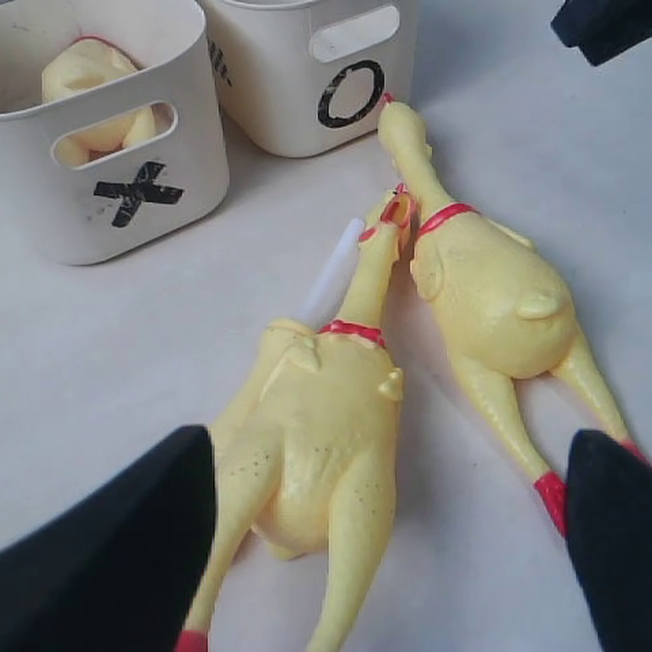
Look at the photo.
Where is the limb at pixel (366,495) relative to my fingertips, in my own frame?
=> Left: 1.2 centimeters, down: 13.0 centimeters, forward: 16.6 centimeters
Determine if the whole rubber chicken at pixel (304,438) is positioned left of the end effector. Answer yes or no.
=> Yes
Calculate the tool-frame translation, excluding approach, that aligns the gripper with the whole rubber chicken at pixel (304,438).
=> Left: 4.2 centimeters, down: 11.0 centimeters
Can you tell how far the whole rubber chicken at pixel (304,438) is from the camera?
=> Approx. 33.1 centimeters
